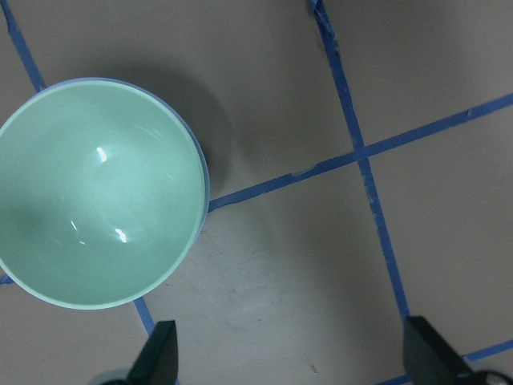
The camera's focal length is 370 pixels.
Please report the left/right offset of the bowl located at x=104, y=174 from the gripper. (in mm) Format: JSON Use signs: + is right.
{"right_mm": -146}
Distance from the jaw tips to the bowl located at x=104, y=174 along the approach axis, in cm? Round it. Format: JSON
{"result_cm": 16}
